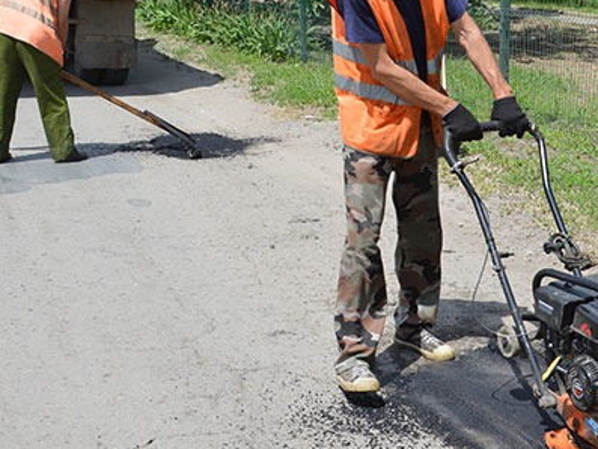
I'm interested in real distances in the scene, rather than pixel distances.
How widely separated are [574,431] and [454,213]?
3305 mm

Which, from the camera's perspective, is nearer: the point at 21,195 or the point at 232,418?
the point at 232,418

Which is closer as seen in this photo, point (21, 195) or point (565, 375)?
point (565, 375)

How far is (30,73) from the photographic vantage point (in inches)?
296

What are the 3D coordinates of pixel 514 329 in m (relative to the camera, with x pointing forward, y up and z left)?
(3.64, -0.41, -0.84)

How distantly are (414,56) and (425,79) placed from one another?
125mm

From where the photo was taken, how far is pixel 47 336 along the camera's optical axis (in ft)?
14.8

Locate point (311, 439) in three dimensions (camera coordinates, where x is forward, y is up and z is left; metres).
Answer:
(3.58, -0.80, -0.05)

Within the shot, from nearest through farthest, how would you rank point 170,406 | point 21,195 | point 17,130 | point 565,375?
point 565,375
point 170,406
point 21,195
point 17,130

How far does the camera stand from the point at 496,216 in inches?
245

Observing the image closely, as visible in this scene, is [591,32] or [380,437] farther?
[591,32]

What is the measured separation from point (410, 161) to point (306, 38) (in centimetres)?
876

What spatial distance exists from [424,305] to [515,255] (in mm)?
1528

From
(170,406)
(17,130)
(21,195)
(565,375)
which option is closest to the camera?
(565,375)

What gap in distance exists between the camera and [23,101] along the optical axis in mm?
10477

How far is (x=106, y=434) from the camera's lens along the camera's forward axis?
363 cm

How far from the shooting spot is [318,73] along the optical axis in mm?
11416

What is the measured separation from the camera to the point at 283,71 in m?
11.7

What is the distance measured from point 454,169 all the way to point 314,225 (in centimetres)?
251

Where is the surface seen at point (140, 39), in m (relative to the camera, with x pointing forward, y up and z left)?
(15.96, 3.08, 2.62)

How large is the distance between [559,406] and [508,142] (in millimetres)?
4724

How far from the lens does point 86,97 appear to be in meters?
10.9

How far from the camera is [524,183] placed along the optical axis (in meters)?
6.63
